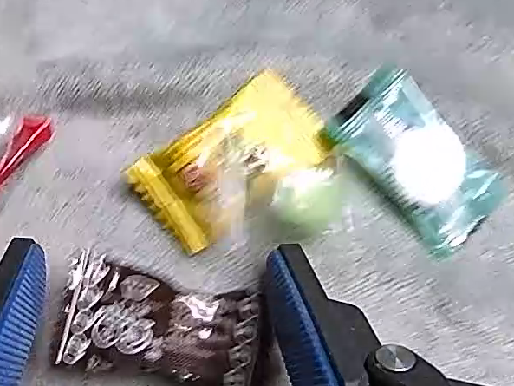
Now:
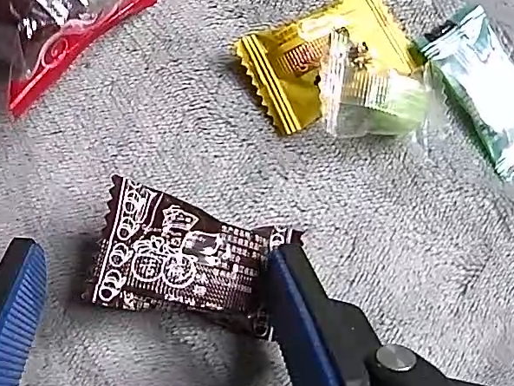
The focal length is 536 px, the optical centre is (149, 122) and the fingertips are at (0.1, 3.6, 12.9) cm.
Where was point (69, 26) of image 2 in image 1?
out of view
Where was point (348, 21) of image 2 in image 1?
[246, 119]
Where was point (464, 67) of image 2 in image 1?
[384, 142]
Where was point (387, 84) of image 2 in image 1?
[294, 182]
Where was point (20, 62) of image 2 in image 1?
out of view
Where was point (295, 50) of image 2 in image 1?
[187, 167]
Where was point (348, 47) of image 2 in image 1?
[246, 151]
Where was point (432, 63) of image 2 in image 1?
[345, 146]
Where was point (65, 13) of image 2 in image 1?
out of view
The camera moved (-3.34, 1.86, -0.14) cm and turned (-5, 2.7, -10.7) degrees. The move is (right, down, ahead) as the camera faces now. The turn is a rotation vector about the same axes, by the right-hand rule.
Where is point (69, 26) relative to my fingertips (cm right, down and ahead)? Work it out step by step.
In image 1: out of view, so can't triangulate
Depth ~ 13.0 cm
Right of the camera = (x - centre x) * depth / focal length = (69 - 149) * 13.0 / 536 = -1.9 cm
Down from the camera = (y - centre y) * depth / focal length = (26 - 122) * 13.0 / 536 = -2.3 cm
Offset = (right, down, depth) - fingertips = (-1.9, -2.3, 13.0) - (0.1, 3.6, 12.9) = (-2.0, -5.9, 0.1) cm
If I closed now, would that point be between the fingertips? no
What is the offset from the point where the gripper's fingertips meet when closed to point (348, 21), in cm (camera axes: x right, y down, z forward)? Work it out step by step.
In image 1: (246, 119)
Lens distortion: too large to triangulate
Depth ~ 12.9 cm
Right of the camera ~ 5.1 cm
Down from the camera ~ -2.6 cm
Offset = (right, down, depth) - fingertips = (5.1, -2.6, 12.9) - (0.1, 3.6, 12.9) = (5.0, -6.2, 0.0) cm
If I closed now, would that point be between the fingertips? no
